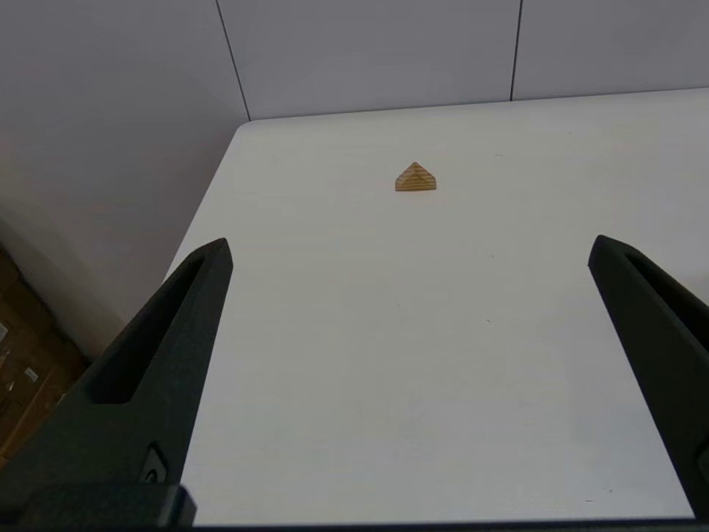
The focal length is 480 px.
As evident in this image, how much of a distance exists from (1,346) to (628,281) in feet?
4.09

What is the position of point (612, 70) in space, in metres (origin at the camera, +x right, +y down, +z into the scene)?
(0.370, -0.280, 0.661)

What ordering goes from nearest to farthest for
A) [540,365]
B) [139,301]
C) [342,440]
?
[342,440], [540,365], [139,301]

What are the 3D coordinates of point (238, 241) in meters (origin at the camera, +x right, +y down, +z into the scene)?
(-0.124, -0.026, 0.520)

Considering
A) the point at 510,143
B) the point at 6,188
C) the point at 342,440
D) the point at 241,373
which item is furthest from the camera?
the point at 6,188

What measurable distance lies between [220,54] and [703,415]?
73.1cm

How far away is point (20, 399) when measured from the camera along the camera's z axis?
1087 millimetres

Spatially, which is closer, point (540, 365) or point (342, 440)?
point (342, 440)

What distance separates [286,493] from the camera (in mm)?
314

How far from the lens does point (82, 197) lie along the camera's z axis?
34.33 inches

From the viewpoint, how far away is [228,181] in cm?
61.2

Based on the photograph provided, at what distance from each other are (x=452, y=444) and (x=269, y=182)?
0.40 meters

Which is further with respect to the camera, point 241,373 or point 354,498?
point 241,373

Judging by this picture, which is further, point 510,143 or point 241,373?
point 510,143

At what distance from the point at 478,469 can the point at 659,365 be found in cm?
25.3

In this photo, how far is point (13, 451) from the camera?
1051mm

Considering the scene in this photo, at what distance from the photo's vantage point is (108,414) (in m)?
0.07

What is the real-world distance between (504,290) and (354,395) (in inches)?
6.61

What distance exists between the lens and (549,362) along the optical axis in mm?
363

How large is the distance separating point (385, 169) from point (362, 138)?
0.09 metres

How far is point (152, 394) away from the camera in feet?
0.24

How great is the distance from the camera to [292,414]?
1.170ft

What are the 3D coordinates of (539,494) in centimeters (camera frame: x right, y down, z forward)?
(11.8, 14.6, 29.3)
